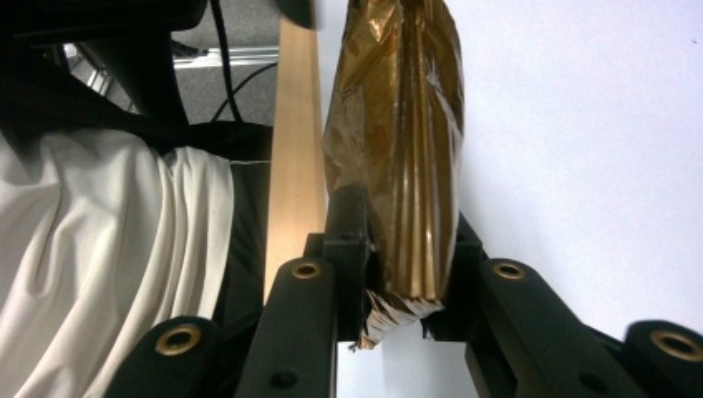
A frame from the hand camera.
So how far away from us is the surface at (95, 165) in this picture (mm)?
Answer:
Approx. 326 millimetres.
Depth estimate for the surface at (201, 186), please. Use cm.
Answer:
Approx. 36.3 centimetres.
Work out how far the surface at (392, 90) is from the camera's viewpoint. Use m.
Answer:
Approx. 0.072 metres.
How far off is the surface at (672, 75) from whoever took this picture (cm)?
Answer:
Approx. 37.4 centimetres.
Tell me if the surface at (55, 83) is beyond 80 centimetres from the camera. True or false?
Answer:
False.
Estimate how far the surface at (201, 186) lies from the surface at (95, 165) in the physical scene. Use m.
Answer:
Approx. 0.092 metres.
